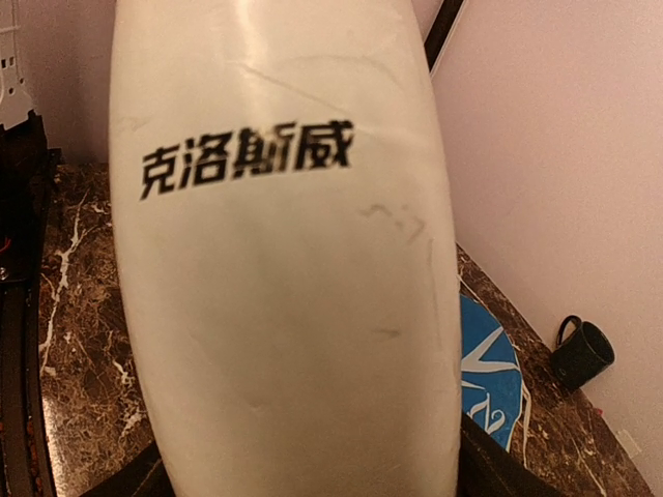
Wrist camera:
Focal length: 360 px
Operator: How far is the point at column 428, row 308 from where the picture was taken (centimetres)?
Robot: 5.8 centimetres.
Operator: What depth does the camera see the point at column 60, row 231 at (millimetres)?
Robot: 366 millimetres.
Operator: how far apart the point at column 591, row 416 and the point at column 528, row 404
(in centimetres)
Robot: 18.4 centimetres.
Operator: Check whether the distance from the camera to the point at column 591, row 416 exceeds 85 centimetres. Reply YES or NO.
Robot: NO.
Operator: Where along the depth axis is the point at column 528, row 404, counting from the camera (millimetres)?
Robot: 391 millimetres.
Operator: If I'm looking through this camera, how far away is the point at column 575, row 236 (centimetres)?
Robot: 51.3 centimetres.
